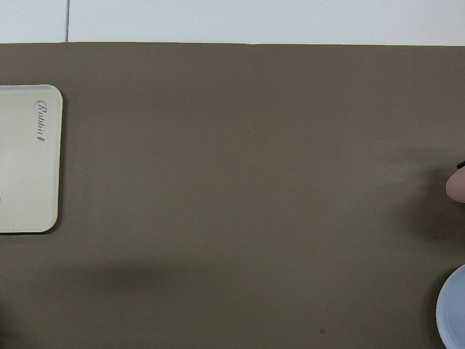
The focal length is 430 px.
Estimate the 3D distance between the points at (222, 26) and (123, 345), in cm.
69.1
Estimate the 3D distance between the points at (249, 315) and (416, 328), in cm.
33.1
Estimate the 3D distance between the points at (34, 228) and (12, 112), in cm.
24.9
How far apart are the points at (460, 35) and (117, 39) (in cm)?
72.9
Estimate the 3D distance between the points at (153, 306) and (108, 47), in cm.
54.8
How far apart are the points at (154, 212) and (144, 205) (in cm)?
2.5
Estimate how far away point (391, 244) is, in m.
0.85
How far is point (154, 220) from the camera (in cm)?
85.6
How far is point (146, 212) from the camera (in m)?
0.86
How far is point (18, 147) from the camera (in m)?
0.88
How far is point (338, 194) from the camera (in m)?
0.87
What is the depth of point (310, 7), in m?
0.92
